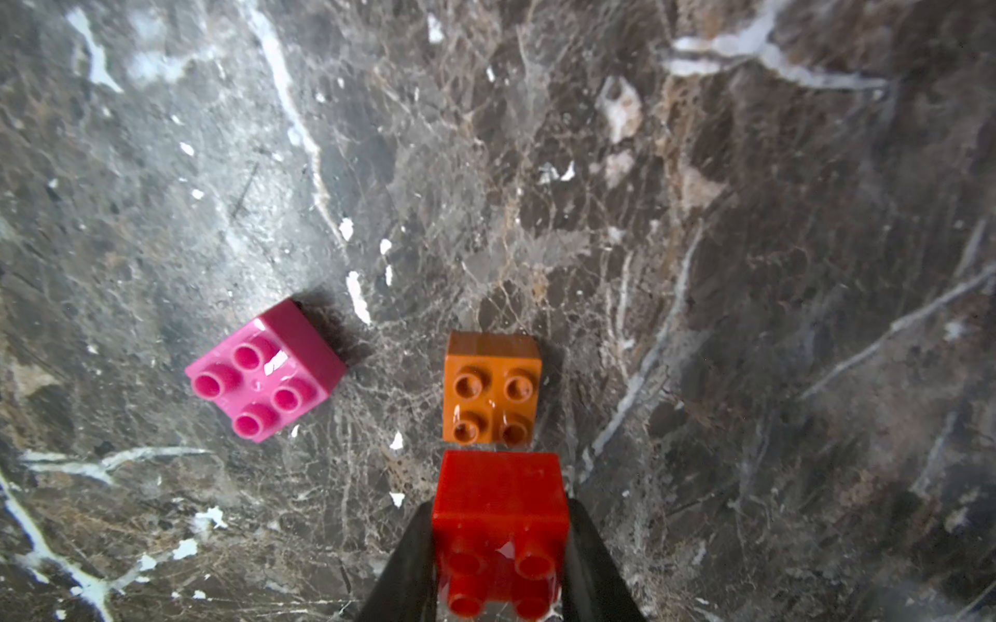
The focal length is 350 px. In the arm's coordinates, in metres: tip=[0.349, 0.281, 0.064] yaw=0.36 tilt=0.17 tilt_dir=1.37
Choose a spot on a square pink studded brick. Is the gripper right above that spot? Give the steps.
Square pink studded brick: pixel (263, 372)
Where the gripper would land: (495, 518)
Gap right in the picture ≈ -0.072 m
Gap up in the picture ≈ 0.028 m
Picture right, in the arm's axes = (cos(yaw), sin(yaw)) = (cos(0.36), sin(0.36)) = (0.936, 0.352)
Picture up, in the arm's axes = (-sin(yaw), cos(yaw)) = (-0.352, 0.936)
Move = gap right × picture right + gap up × picture up = -0.072 × (0.936, 0.352) + 0.028 × (-0.352, 0.936) = (-0.077, 0.001) m
Goal = tip + move = (0.349, 0.281) + (-0.077, 0.001) = (0.272, 0.282) m
Length of the move = √((-0.077)² + 0.001²) = 0.077 m
Lined up (within 0.02 m)? 0.077 ≥ 0.02, so no
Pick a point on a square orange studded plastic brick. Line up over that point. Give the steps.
Square orange studded plastic brick: pixel (492, 387)
Where the gripper would land: (495, 518)
Gap right in the picture ≈ 0.001 m
Gap up in the picture ≈ 0.023 m
Picture right, in the arm's axes = (cos(yaw), sin(yaw)) = (cos(0.36), sin(0.36)) = (0.936, 0.352)
Picture up, in the arm's axes = (-sin(yaw), cos(yaw)) = (-0.352, 0.936)
Move = gap right × picture right + gap up × picture up = 0.001 × (0.936, 0.352) + 0.023 × (-0.352, 0.936) = (-0.007, 0.022) m
Goal = tip + move = (0.349, 0.281) + (-0.007, 0.022) = (0.342, 0.303) m
Length of the move = √((-0.007)² + 0.022²) = 0.023 m
Lined up to begin with (within 0.02 m)? 0.023 ≥ 0.02, so no
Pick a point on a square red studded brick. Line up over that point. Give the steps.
Square red studded brick: pixel (498, 484)
Where the gripper would land: (495, 518)
Gap right in the picture ≈ 0.000 m
Gap up in the picture ≈ 0.015 m
Picture right, in the arm's axes = (cos(yaw), sin(yaw)) = (cos(0.36), sin(0.36)) = (0.936, 0.352)
Picture up, in the arm's axes = (-sin(yaw), cos(yaw)) = (-0.352, 0.936)
Move = gap right × picture right + gap up × picture up = 0.000 × (0.936, 0.352) + 0.015 × (-0.352, 0.936) = (-0.005, 0.014) m
Goal = tip + move = (0.349, 0.281) + (-0.005, 0.014) = (0.344, 0.295) m
Length of the move = √((-0.005)² + 0.014²) = 0.015 m
Lined up to begin with (within 0.02 m)? 0.015 < 0.02, so yes
